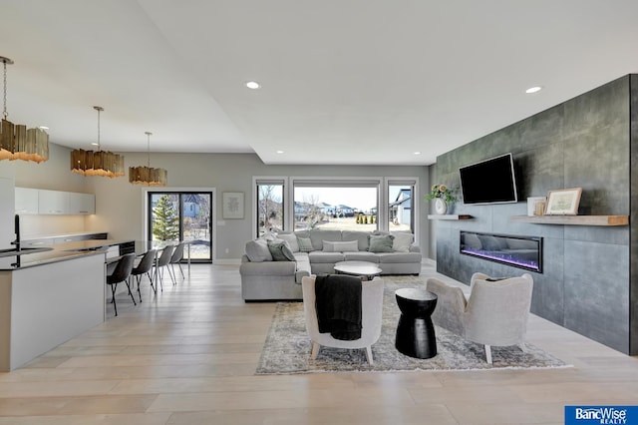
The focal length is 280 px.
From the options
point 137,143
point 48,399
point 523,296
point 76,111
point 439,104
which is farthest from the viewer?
point 137,143

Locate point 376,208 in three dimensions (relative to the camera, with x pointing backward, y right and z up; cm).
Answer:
(-738, 151, 12)

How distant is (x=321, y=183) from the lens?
23.9 ft

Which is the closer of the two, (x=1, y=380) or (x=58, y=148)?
(x=1, y=380)

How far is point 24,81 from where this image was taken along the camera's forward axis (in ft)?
10.6

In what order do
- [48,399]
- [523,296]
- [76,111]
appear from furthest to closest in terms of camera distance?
[76,111], [523,296], [48,399]

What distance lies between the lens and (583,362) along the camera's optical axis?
2.43 metres

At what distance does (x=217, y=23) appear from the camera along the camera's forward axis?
1807mm

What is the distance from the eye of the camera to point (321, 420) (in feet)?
5.82

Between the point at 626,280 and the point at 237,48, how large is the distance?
3.92 m

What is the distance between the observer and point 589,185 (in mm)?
2893

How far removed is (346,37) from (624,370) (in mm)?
3459

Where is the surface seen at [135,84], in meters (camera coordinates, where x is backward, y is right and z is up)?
(-3.29, -2.17, 1.51)

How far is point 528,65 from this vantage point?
7.68 ft

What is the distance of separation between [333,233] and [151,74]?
4.74 meters

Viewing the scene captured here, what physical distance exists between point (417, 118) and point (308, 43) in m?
2.14

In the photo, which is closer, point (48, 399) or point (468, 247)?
point (48, 399)

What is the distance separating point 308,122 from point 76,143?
18.4 feet

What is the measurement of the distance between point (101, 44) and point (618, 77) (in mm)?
4726

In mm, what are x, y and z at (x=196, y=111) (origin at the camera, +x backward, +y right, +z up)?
(-4211, -1841, 1526)

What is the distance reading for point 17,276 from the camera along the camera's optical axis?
7.89 feet

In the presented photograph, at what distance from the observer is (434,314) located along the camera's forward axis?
2814 mm

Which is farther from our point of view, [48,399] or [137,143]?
[137,143]
